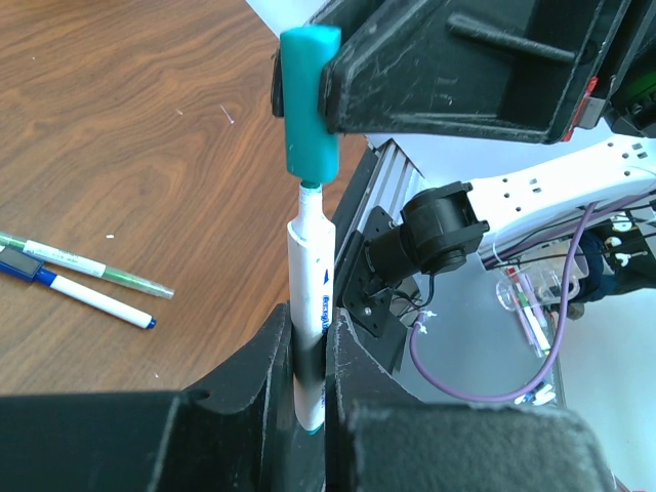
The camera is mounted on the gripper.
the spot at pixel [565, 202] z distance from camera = 40.5cm
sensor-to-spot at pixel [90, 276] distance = 28.2cm
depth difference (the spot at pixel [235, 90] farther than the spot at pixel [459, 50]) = 38.2cm
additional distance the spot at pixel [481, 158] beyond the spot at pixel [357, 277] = 21.9cm
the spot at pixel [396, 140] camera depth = 73.1cm
